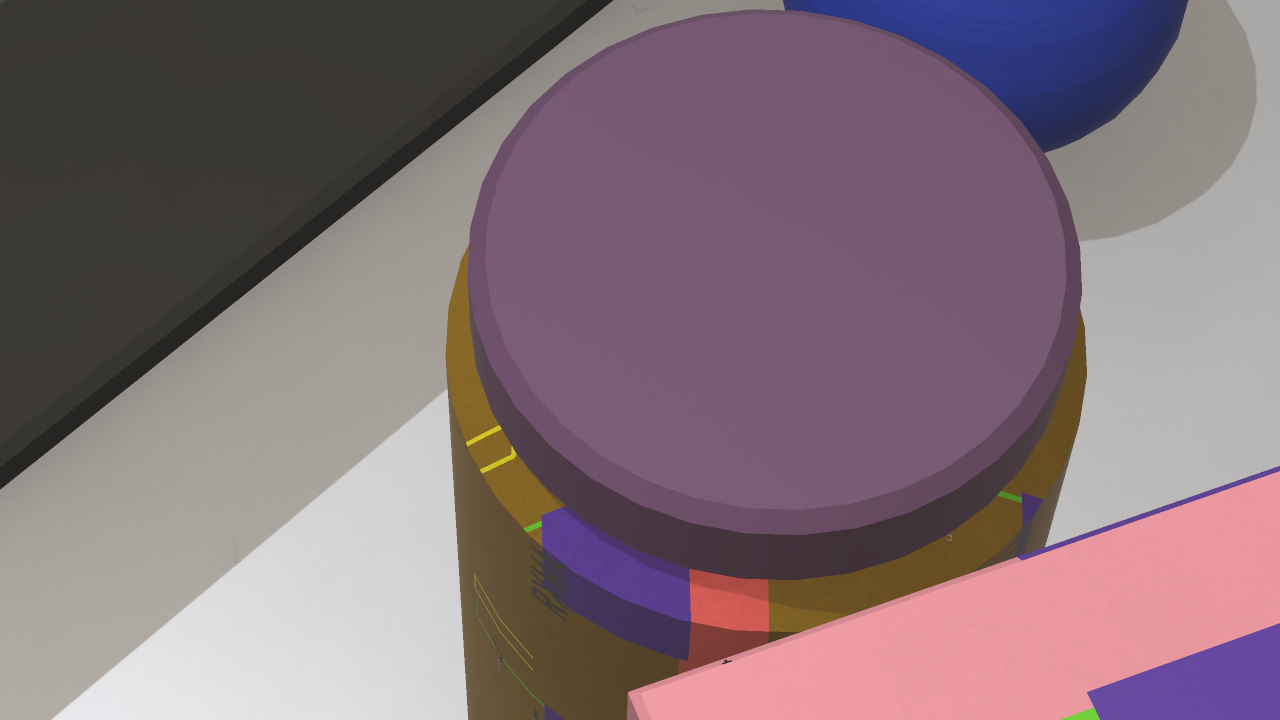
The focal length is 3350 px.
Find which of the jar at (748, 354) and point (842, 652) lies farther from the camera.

The jar at (748, 354).

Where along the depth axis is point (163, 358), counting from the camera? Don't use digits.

Fifty-three centimetres.

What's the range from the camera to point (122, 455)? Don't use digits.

Fifty-three centimetres.

